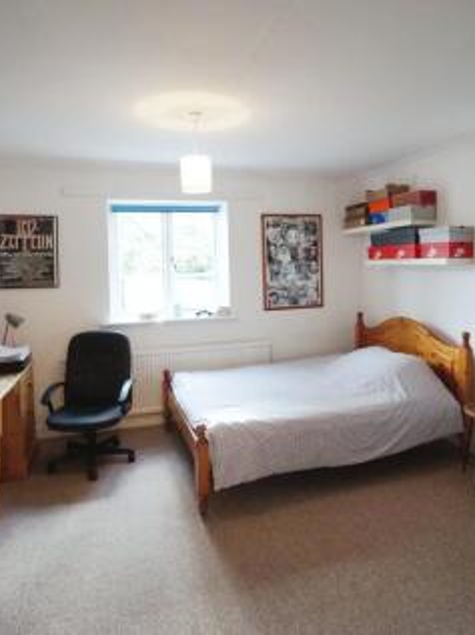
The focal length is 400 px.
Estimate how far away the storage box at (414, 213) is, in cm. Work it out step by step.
Edge pixels: (387, 214), (437, 214)
Real size ~ 40.7 cm
Size in pixels = 437 - 387 = 50 px
Distance = focal length * real size / size in pixels = 400 * 40.7 / 50 = 325.6 cm
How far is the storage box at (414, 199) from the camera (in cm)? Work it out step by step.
Edge pixels: (392, 199), (437, 196)
Real size ~ 37.2 cm
Size in pixels = sqrt((437 - 392)**2 + (199 - 196)**2) = 45 px
Distance = focal length * real size / size in pixels = 400 * 37.2 / 45 = 330.7 cm
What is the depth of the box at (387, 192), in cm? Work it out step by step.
Edge pixels: (365, 198), (409, 184)
Real size ~ 41.0 cm
Size in pixels = sqrt((409 - 365)**2 + (198 - 184)**2) = 46 px
Distance = focal length * real size / size in pixels = 400 * 41.0 / 46 = 356.5 cm
